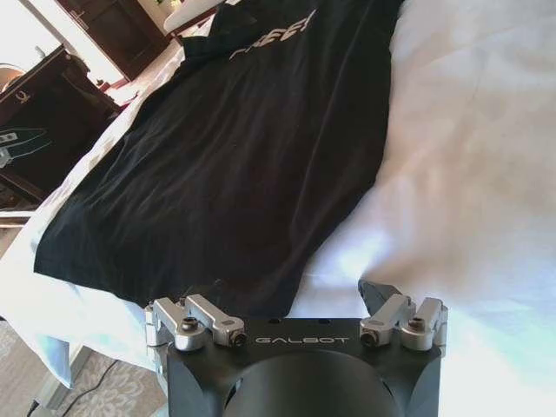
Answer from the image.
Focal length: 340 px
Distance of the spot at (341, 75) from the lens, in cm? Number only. 33
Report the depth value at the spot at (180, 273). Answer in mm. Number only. 294
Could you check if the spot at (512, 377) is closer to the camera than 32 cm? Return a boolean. True
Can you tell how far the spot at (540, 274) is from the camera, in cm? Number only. 16
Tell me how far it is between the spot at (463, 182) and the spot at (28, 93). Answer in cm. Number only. 322
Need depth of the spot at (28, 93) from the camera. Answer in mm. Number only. 2574
